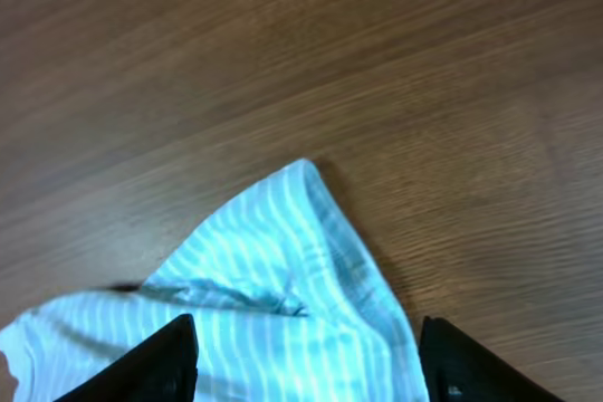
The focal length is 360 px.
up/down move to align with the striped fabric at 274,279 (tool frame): down: 59 mm
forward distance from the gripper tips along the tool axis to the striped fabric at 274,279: 100 mm
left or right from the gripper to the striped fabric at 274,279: left
